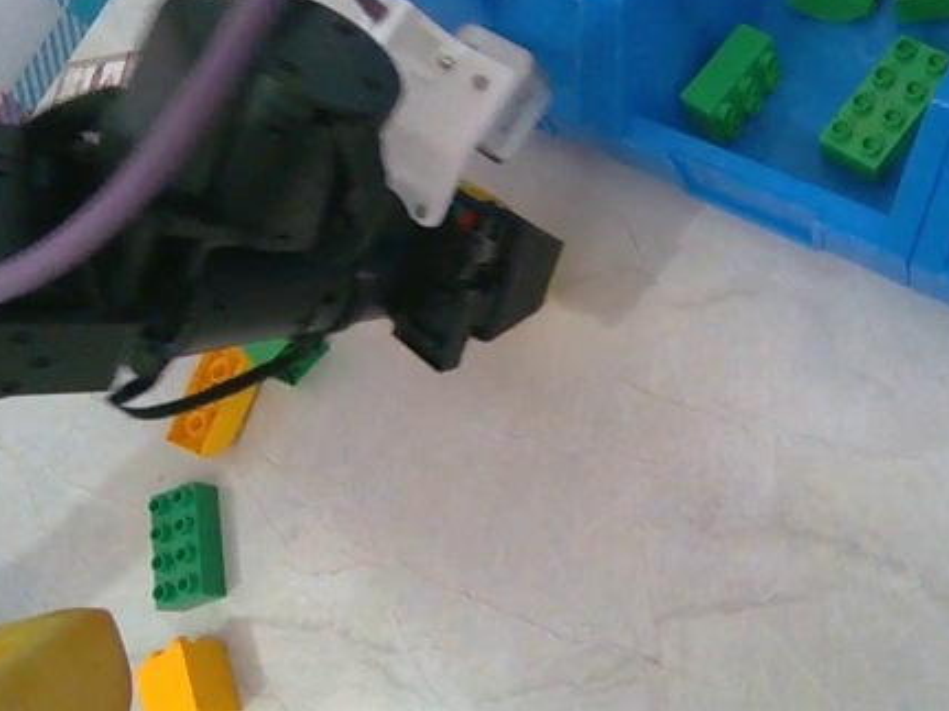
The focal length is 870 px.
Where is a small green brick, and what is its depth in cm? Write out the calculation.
Position in the image: (868, 137)
Edges: (845, 167), (934, 49)
Apparent span = sqrt((934 - 845)^2 + (167 - 49)^2) = 148 px
Physical span: about 6.6 cm
Depth = focal length * physical span / apparent span = 870 * 6.6 / 148 = 38.8 cm
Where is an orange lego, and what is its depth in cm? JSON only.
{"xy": [188, 692], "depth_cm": 42.2}
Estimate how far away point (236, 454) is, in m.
0.497
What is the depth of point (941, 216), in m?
0.323
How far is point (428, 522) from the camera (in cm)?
43.8
